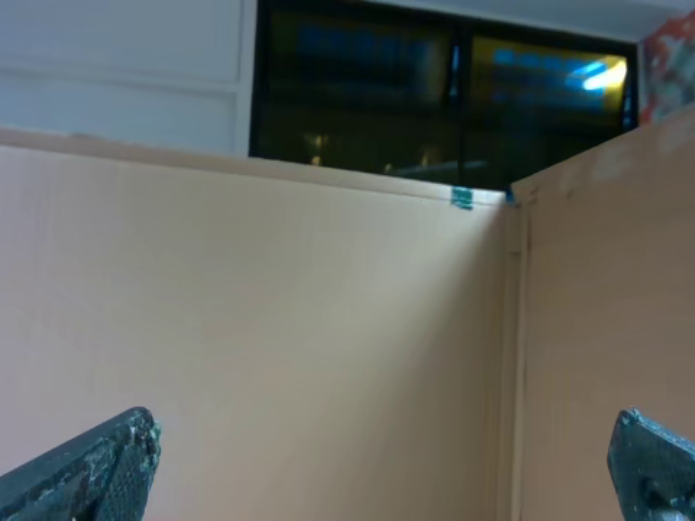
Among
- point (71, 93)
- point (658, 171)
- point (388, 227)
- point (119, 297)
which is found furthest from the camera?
point (71, 93)

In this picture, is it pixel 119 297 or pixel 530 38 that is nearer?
pixel 119 297

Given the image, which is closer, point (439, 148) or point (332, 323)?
point (332, 323)

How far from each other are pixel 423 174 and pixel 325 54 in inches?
33.33

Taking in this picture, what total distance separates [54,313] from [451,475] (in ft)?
2.447

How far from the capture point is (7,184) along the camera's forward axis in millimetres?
768

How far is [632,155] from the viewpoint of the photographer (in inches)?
27.03

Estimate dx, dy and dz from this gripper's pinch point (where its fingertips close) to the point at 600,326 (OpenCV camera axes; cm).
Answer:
(39.9, 7.1, 62.8)

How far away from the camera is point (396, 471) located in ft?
2.845

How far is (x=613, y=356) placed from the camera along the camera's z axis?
69.1 cm

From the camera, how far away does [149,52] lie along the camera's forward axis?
2.420 meters

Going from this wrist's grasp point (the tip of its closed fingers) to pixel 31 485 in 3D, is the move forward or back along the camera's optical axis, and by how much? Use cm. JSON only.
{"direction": "back", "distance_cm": 2.8}

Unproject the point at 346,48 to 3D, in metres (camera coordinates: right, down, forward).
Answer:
(0.002, -1.170, 2.588)

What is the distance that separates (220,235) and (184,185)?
10.2cm

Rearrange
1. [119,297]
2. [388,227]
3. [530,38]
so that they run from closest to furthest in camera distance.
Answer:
[119,297] < [388,227] < [530,38]

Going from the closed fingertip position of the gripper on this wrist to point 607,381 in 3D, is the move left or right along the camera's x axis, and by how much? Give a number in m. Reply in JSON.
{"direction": "right", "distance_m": 0.399}

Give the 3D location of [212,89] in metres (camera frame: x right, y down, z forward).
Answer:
(-0.688, -0.881, 2.461)

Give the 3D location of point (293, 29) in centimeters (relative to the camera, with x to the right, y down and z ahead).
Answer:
(-28.5, -124.2, 254.0)

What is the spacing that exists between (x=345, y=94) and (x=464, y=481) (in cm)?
216.9

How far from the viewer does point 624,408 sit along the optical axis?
2.171 feet

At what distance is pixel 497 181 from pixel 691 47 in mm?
1225

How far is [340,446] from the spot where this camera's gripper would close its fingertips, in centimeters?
81.3

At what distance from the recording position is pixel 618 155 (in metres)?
0.713

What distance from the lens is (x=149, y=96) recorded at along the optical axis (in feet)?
7.927

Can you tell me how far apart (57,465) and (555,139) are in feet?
10.074

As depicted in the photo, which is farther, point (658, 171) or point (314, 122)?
point (314, 122)

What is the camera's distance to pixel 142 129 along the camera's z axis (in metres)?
2.411
